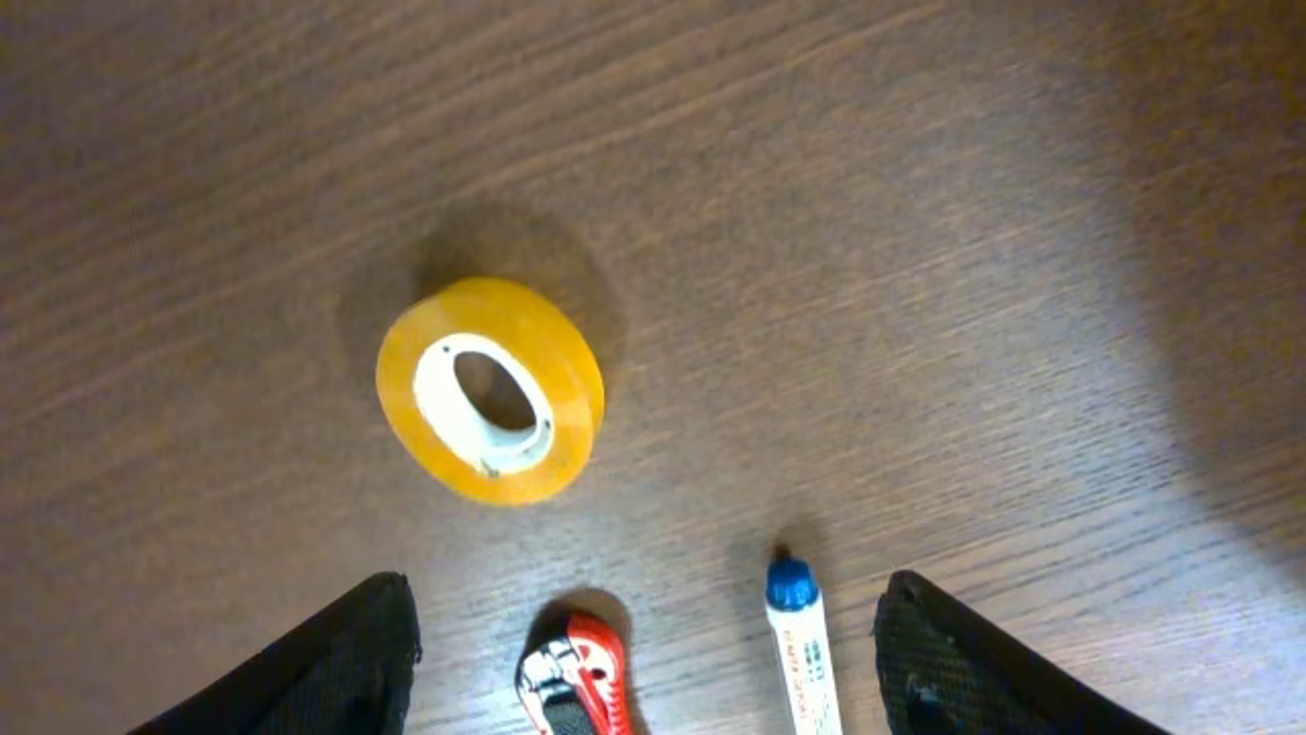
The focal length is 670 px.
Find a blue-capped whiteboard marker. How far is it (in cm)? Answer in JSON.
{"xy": [796, 603], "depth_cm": 18.1}
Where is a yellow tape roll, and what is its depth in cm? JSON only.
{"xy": [486, 317], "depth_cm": 15.7}
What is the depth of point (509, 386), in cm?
18.1
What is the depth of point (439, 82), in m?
0.156
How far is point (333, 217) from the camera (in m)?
0.171
